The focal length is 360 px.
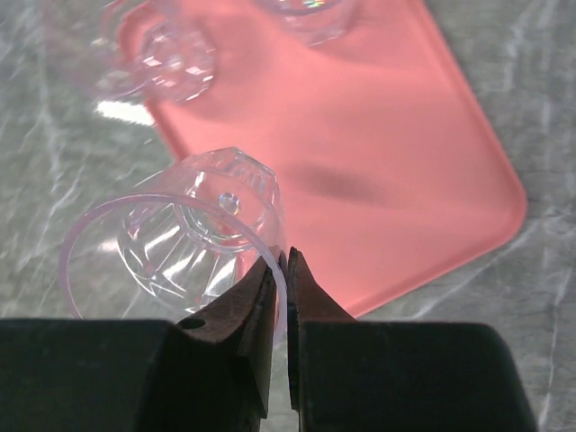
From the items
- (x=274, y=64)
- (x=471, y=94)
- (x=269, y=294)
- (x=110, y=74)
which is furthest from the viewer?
(x=110, y=74)

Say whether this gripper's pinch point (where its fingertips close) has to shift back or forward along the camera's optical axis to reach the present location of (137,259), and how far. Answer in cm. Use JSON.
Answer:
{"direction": "forward", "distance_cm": 3.6}

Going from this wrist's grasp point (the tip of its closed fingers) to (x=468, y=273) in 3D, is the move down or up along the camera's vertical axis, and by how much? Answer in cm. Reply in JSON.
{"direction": "down", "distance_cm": 3.0}

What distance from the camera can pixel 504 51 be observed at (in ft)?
0.847

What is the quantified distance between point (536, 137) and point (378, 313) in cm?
18.5

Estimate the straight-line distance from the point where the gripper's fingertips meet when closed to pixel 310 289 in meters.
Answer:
0.052

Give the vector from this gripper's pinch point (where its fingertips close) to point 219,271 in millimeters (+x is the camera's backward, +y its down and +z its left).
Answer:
(-45, 13, 36)

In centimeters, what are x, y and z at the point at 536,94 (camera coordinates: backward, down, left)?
(-26.0, -8.9, -18.0)

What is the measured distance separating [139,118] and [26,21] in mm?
130

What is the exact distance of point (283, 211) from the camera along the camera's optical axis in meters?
0.293

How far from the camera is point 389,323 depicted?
0.108 ft

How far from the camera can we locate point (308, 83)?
0.910ft

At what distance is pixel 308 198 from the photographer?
29.2 cm

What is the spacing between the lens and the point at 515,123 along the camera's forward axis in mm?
265

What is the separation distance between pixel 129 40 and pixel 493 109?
29.4 cm

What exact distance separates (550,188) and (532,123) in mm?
52

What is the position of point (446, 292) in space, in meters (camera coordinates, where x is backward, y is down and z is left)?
(-0.293, 0.065, -0.126)

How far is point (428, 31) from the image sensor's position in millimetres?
257

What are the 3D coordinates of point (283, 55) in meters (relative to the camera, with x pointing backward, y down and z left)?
(-0.276, -0.125, 0.009)

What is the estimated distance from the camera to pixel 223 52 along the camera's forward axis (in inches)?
11.11

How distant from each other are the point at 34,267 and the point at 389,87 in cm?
36.6

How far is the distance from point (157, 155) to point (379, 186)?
0.190m

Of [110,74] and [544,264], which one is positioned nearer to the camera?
[544,264]

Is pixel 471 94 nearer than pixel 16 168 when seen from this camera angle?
Yes

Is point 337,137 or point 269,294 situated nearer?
point 269,294

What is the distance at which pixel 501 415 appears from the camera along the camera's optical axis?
0.028 m

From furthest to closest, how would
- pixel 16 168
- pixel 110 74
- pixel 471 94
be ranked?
pixel 16 168
pixel 110 74
pixel 471 94
